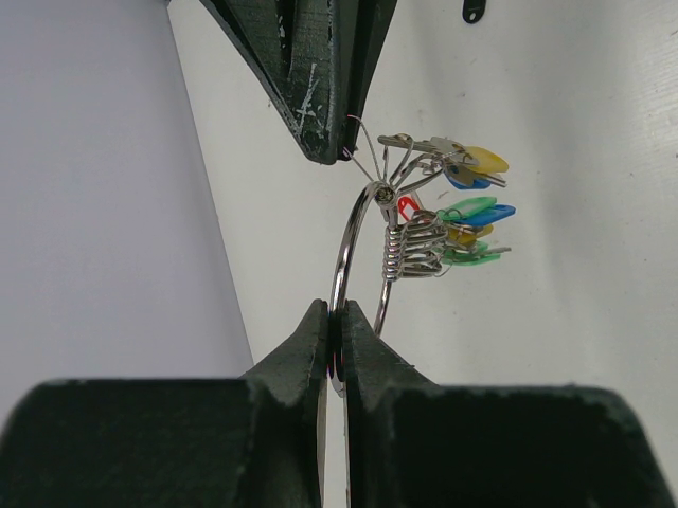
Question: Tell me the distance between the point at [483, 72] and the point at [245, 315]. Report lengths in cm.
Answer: 56.2 centimetres

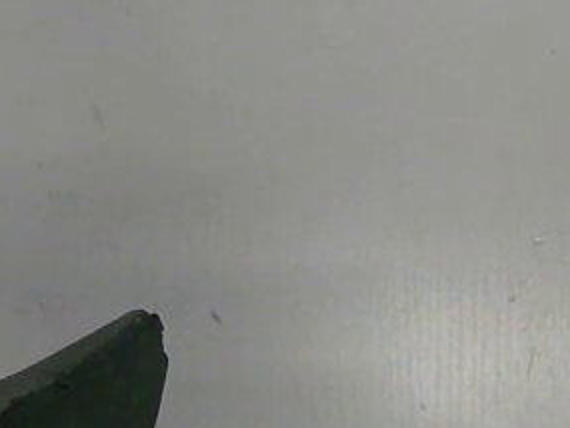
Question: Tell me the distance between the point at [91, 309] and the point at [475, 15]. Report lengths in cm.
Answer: 19.9 centimetres

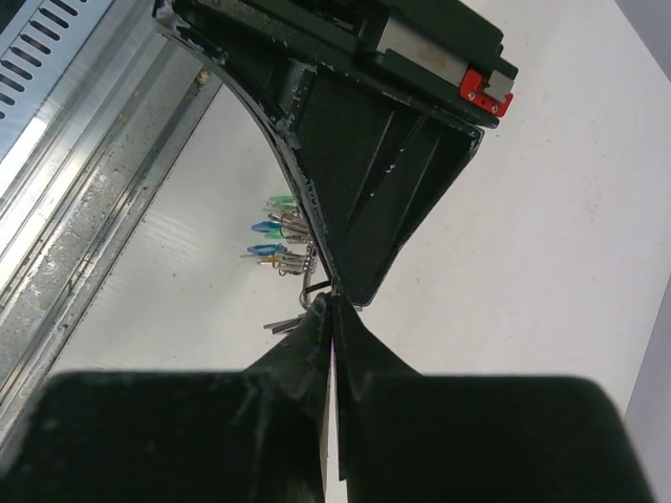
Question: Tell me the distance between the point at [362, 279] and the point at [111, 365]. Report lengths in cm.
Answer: 23.6 centimetres

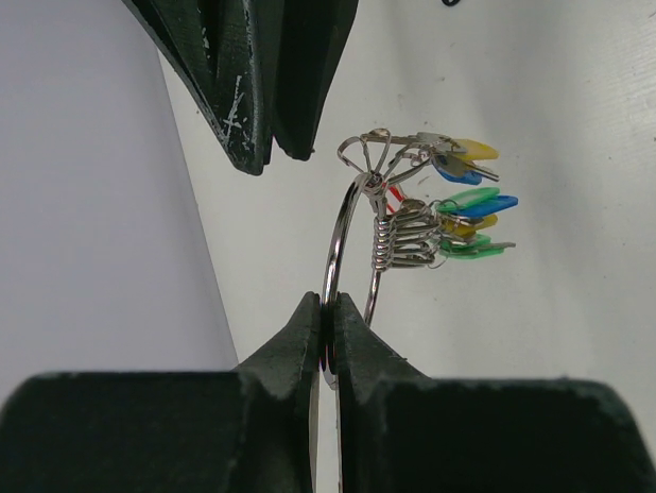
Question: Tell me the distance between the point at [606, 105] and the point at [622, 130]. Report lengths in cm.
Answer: 2.2 centimetres

